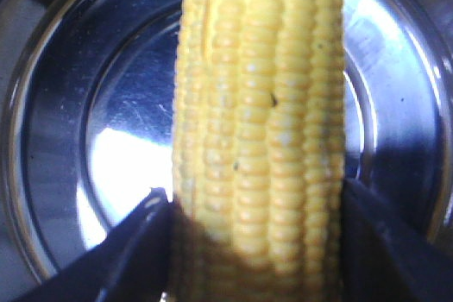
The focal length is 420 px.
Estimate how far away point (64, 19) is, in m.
0.177
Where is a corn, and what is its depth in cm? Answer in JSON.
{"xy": [258, 128], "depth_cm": 9.0}
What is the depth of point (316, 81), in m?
0.094
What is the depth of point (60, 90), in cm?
18.4
